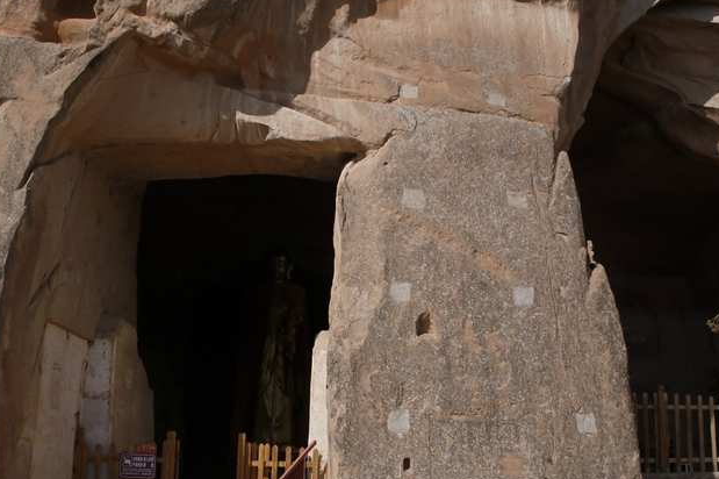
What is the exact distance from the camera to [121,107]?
9225 mm

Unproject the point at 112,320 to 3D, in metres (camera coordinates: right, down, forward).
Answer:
(-2.59, 0.85, 10.06)

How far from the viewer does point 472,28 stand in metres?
9.81

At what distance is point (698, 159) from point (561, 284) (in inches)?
197

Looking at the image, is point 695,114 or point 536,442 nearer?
point 536,442

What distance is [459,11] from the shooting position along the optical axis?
9.88 meters

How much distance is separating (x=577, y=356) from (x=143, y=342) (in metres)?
9.13

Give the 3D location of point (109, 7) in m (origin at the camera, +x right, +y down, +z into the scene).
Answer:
(-2.27, -2.11, 8.83)

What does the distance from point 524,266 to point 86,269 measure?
4336 millimetres

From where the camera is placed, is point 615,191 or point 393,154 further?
point 615,191

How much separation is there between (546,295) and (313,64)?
3.20 m

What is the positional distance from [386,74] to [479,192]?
5.01ft

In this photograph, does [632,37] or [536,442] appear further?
[632,37]

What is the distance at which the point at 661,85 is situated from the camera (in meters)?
12.1

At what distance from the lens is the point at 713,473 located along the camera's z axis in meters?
10.8

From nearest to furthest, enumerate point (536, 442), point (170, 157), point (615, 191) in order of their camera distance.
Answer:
point (536, 442) → point (170, 157) → point (615, 191)

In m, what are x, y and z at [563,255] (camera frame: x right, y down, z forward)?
(1.92, 0.15, 8.94)

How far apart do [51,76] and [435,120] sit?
354cm

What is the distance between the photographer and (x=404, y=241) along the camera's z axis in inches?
341

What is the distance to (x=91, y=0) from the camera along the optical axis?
9.35m

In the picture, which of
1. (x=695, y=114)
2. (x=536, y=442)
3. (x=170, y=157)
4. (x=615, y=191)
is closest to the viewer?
(x=536, y=442)

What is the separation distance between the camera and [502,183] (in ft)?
29.8

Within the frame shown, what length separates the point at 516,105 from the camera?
377 inches
